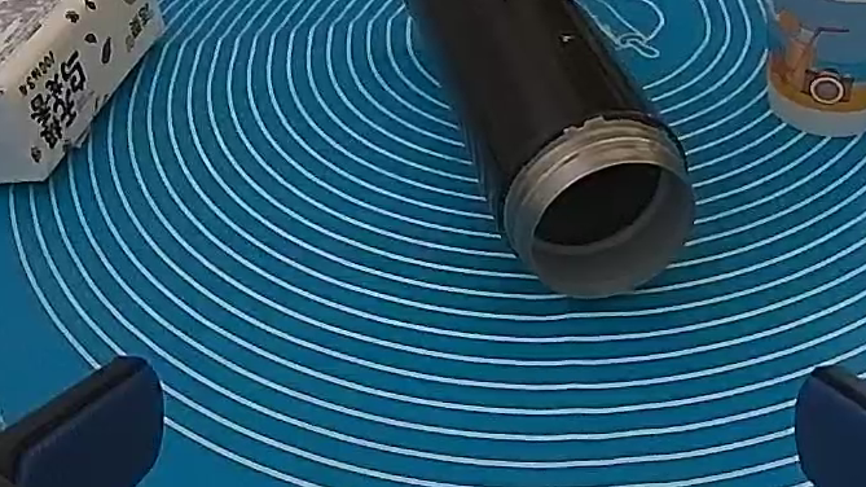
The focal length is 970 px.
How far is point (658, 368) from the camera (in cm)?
28.1
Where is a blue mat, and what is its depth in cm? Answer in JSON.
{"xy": [356, 434], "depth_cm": 27.0}
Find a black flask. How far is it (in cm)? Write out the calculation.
Pixel: (544, 97)
Opposite edges: (468, 146), (611, 49)
Size in the image = √((611 - 468)² + (146 - 49)²) = 173 px
Actual size ≈ 5.8 cm
Depth = focal length · actual size / size in the image = 970 · 5.8 / 173 = 32.5 cm
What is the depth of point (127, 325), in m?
0.311
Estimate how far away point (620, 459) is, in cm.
25.6
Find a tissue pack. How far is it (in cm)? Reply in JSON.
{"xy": [20, 84], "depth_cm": 35.0}
